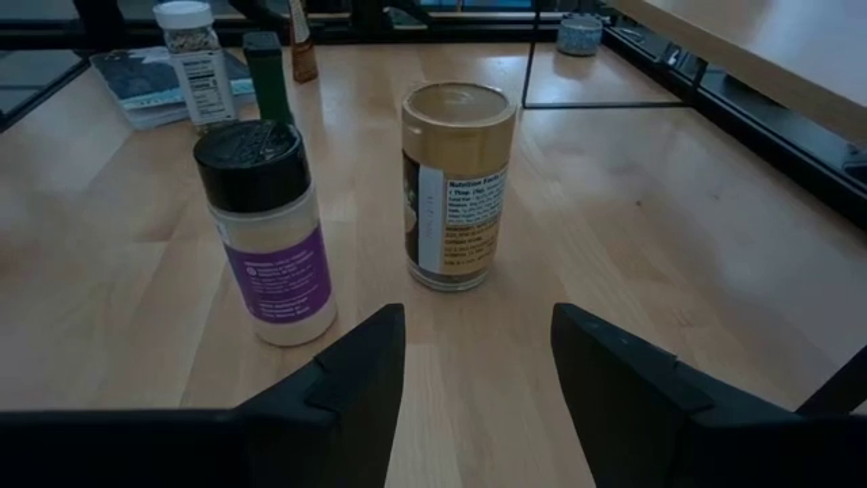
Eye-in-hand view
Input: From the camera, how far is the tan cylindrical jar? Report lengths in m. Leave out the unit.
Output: 0.227
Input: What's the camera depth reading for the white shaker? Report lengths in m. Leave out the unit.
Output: 0.189
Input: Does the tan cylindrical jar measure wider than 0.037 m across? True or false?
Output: True.
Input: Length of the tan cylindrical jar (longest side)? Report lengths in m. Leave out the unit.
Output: 0.122
